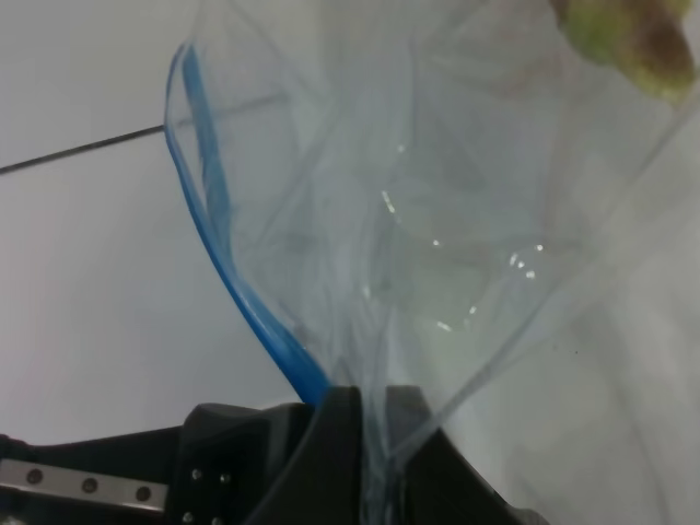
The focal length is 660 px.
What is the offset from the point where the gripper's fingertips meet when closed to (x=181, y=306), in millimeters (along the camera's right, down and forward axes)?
(-168, 9, 529)

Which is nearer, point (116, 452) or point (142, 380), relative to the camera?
point (116, 452)

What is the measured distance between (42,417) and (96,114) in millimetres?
311

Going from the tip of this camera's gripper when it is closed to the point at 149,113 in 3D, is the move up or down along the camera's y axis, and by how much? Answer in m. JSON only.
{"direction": "up", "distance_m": 0.171}

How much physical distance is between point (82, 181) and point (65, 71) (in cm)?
9.7

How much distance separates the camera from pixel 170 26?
583 mm

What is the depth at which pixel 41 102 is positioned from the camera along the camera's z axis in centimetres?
58.6

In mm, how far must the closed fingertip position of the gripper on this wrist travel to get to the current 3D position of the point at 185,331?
562

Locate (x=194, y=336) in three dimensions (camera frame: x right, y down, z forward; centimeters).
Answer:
(-15.3, 6.9, 65.7)

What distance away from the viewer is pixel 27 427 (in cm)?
67.6

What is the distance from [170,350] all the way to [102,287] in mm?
90

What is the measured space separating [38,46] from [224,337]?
1.015 feet

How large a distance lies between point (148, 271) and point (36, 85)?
0.190 metres

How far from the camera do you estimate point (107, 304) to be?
2.121ft

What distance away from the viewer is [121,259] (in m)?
0.637

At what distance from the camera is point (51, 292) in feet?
2.100

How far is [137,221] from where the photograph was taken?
0.631 meters

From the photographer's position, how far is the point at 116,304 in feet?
2.120

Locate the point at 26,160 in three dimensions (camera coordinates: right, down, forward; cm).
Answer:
(-29.1, -9.7, 60.4)

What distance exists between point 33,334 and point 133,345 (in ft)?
0.314

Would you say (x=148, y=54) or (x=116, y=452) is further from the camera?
(x=148, y=54)

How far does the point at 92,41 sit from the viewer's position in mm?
577

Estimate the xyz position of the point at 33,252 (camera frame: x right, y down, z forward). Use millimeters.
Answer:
(-296, -14, 627)

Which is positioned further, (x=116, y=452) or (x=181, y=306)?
(x=181, y=306)
